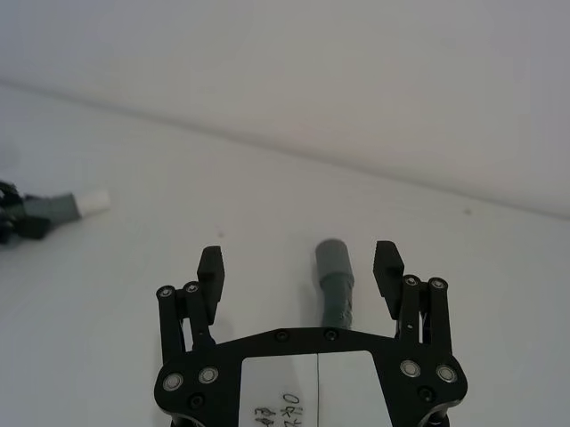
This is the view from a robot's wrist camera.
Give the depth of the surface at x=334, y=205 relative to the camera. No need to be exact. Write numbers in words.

thirty-seven centimetres

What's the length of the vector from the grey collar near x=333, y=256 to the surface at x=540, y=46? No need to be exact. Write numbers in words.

twenty-six centimetres

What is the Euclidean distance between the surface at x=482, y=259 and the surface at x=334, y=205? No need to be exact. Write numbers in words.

fifteen centimetres

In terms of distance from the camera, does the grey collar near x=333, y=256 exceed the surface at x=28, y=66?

nope

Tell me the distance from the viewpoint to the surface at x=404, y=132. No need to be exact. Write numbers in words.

thirty-eight centimetres

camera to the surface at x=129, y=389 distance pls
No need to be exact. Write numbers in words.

twenty-two centimetres

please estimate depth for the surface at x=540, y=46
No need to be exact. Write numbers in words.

thirty centimetres

